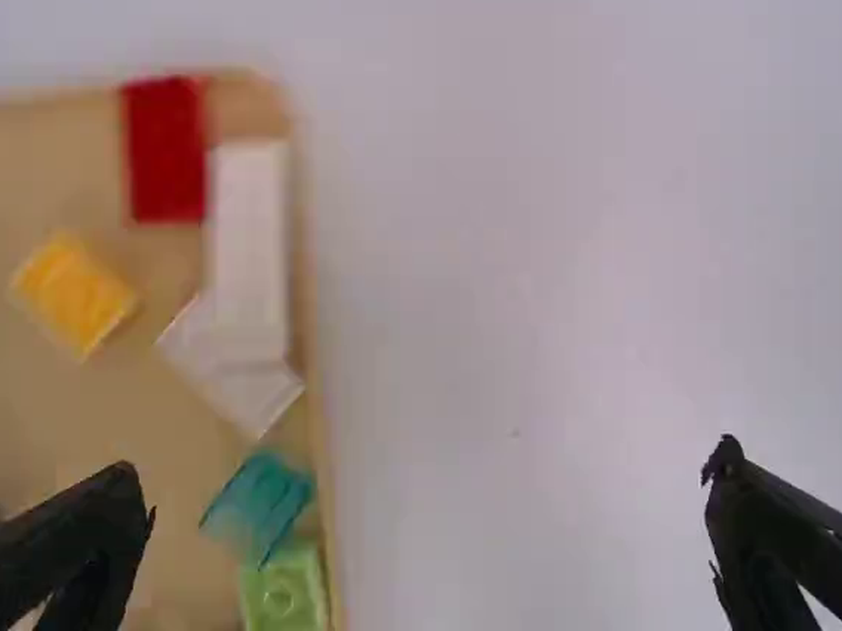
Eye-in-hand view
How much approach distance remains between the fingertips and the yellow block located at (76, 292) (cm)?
15.5 centimeters.

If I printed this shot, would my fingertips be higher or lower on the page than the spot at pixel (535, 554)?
Higher.

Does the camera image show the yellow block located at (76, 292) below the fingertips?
No.

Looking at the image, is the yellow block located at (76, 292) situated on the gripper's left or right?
Left.

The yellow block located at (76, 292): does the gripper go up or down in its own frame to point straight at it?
Down.

